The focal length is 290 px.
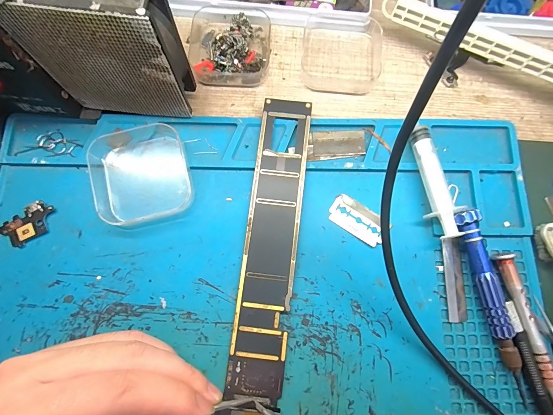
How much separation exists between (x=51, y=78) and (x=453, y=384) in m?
0.318

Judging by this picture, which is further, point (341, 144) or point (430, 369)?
point (341, 144)

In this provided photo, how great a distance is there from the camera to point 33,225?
200mm

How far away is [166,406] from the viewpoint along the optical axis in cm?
13.0

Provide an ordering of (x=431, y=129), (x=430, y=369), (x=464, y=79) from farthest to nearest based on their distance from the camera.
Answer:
(x=464, y=79)
(x=431, y=129)
(x=430, y=369)

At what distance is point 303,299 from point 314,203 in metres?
0.067

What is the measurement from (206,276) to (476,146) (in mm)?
222

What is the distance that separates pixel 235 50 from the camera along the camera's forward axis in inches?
8.88

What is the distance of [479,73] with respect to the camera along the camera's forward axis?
0.239 m

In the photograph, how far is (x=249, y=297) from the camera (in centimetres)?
18.6

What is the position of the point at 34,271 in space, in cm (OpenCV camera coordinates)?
(-16.2, 4.3, 19.4)

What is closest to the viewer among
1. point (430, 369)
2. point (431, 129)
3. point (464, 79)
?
point (430, 369)

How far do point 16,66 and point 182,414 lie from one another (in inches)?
8.18

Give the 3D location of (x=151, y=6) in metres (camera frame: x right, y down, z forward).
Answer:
(-0.065, -0.104, 0.156)

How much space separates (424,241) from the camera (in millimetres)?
198

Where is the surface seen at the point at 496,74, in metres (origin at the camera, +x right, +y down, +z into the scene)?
(0.182, -0.109, 0.238)

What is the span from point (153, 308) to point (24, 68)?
0.160m

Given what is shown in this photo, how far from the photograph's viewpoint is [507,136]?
0.215 metres

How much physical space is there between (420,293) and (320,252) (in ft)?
0.236

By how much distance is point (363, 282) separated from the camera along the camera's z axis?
191 millimetres

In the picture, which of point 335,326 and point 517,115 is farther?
point 517,115

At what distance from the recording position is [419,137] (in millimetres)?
202
